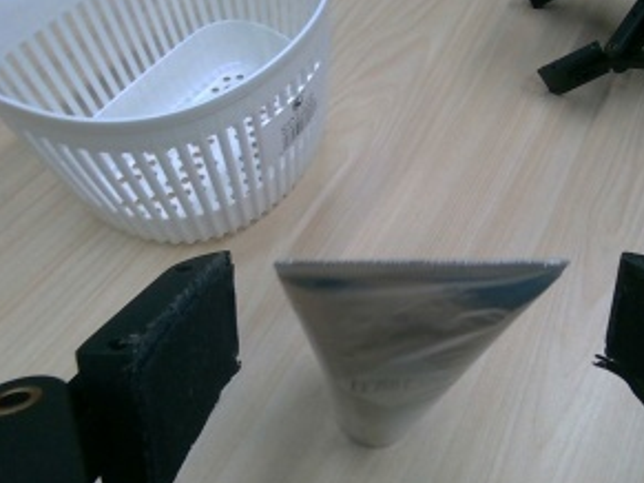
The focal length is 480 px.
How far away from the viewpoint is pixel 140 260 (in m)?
0.263

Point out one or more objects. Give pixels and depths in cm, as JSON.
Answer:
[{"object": "tube", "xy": [410, 340], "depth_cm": 11.6}]

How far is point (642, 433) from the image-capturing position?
8.26 inches

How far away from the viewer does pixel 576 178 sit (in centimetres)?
28.3

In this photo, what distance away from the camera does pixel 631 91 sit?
0.319m

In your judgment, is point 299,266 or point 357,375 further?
point 357,375

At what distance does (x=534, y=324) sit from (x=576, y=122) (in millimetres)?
153

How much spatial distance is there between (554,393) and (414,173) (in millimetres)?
144

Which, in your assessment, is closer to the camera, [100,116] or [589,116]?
[100,116]

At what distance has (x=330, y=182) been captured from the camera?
0.285 meters

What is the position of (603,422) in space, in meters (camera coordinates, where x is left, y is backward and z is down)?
(-0.134, -0.213, 0.086)

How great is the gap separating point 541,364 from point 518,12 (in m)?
0.282

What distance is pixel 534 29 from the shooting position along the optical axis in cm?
35.4

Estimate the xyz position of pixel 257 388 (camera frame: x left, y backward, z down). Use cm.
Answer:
(2.9, -22.8, 6.9)

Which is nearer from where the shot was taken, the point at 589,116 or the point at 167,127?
the point at 167,127

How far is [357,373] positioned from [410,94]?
0.783 ft

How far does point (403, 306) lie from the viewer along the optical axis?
0.107 metres

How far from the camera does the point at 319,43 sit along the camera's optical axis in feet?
0.709
